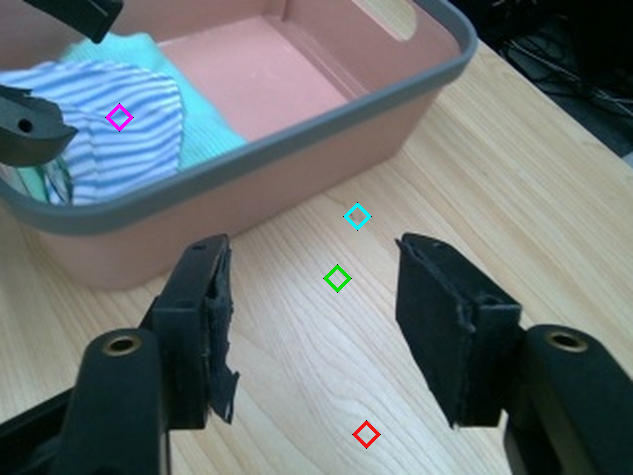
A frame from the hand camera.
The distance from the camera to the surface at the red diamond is 21.9 cm.
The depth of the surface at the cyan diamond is 28.7 cm.
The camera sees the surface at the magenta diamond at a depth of 25.1 cm.
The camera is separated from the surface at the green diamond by 26.0 cm.
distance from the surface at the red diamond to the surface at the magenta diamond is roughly 22.7 cm
